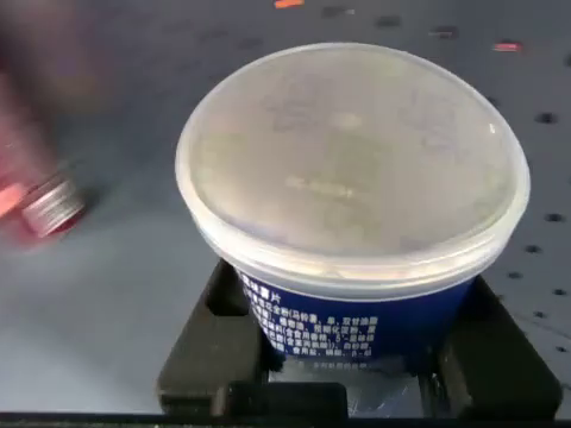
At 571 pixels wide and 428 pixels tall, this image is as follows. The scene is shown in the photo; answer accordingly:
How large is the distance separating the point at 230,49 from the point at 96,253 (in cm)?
21.3

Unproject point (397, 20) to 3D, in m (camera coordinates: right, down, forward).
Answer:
(0.058, -0.099, 0.197)

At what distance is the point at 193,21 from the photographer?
26.9 centimetres

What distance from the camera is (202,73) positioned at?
0.291 meters

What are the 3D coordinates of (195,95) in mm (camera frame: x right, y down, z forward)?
(-70, -92, 308)

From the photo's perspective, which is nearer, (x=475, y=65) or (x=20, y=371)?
(x=475, y=65)

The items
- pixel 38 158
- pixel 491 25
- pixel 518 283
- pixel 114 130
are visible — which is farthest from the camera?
pixel 114 130

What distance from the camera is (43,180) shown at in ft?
1.030

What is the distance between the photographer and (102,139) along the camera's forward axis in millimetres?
418

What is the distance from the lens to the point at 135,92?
347 mm

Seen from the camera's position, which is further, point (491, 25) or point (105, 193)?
point (105, 193)

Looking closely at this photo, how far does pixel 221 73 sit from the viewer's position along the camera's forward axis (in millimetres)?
280

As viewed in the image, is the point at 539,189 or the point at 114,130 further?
the point at 114,130

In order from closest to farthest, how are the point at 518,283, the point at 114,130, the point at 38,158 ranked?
the point at 518,283, the point at 38,158, the point at 114,130

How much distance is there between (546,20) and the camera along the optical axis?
0.533 feet

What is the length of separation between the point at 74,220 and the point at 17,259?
55 mm

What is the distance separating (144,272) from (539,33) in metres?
0.316

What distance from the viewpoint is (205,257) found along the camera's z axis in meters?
0.351

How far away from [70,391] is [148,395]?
51 mm

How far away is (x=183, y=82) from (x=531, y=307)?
29.6 cm

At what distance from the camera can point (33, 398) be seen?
26.2cm

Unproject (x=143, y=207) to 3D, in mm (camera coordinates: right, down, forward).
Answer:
(-141, -6, 395)
